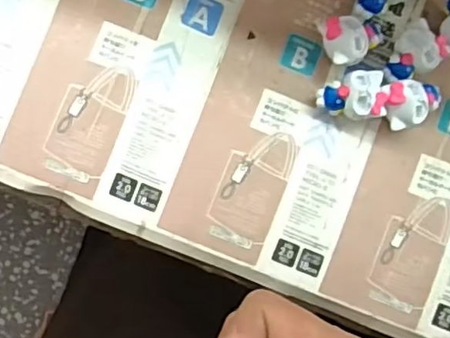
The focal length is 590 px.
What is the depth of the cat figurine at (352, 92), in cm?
32.0
